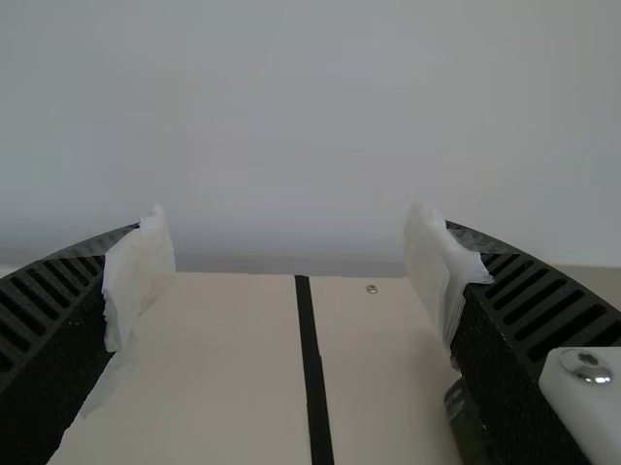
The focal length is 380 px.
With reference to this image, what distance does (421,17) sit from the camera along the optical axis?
0.348 m

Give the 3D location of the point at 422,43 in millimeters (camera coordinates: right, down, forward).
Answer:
(107, -181, 363)

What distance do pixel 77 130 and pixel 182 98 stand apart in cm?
11.6

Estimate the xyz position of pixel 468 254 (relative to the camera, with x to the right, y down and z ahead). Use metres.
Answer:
(0.037, 0.005, 0.089)

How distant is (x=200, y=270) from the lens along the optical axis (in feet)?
1.676

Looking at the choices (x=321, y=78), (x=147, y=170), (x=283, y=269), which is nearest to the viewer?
(x=321, y=78)

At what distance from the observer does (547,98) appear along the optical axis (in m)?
0.410

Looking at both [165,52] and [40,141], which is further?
[40,141]

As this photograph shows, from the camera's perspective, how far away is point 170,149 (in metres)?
0.408

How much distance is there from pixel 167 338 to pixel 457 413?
291 mm

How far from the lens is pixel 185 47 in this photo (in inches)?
13.57

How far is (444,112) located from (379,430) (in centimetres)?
33.0

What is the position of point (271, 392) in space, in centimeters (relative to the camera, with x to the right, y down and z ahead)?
(-3.8, 15.4, 36.3)

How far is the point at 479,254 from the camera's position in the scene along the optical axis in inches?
3.51

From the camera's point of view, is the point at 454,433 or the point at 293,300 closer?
the point at 454,433

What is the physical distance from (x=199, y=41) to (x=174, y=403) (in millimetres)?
330

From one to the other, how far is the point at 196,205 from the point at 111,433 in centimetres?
24.6

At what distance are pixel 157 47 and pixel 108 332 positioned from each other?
1.088 ft

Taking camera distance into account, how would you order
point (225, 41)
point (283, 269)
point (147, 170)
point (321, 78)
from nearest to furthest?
point (225, 41)
point (321, 78)
point (147, 170)
point (283, 269)

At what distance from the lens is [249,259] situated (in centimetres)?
51.4

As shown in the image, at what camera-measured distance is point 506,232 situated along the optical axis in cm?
54.4

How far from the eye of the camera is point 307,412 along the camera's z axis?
355mm

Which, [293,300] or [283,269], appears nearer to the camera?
[293,300]
